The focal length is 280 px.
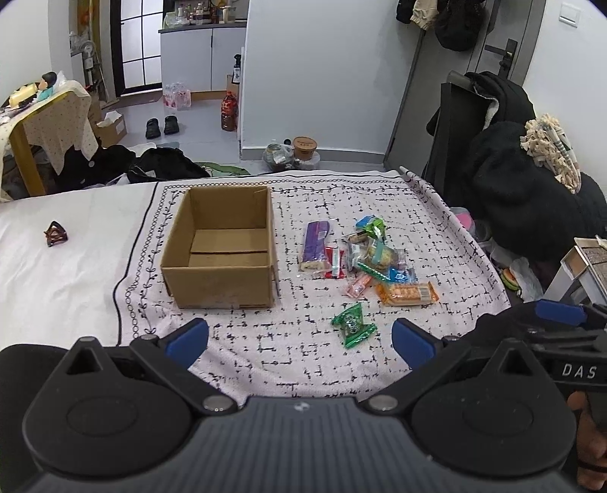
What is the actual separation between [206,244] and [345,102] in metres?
1.305

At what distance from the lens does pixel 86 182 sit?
1152 mm

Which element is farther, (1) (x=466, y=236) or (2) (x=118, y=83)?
(2) (x=118, y=83)

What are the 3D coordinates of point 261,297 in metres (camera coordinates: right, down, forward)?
(-0.055, 0.061, 0.390)

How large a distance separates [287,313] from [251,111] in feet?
4.343

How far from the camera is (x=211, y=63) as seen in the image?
2.005 metres

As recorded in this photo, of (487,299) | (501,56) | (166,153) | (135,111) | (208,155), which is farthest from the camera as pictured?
(135,111)

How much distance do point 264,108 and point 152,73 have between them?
2016 mm

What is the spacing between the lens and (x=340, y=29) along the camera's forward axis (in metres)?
1.079

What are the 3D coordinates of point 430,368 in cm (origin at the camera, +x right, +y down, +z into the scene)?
(3.9, 3.4, 7.3)

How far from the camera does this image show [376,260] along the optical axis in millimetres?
462

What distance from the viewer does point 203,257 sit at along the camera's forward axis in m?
0.481

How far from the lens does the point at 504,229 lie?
503 mm

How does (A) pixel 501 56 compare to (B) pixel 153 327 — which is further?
(A) pixel 501 56

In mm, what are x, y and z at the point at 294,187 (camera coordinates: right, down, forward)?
(-14, -153, 648)

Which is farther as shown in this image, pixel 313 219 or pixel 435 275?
pixel 313 219

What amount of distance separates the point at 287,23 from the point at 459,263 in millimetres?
1315

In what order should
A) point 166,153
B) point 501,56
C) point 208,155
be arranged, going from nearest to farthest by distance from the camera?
point 501,56 < point 166,153 < point 208,155

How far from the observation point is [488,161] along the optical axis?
502 millimetres

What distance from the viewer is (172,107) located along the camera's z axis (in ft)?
6.803

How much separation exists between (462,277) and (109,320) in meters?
0.639

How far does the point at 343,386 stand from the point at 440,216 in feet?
1.520

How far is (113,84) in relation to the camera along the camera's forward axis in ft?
7.091
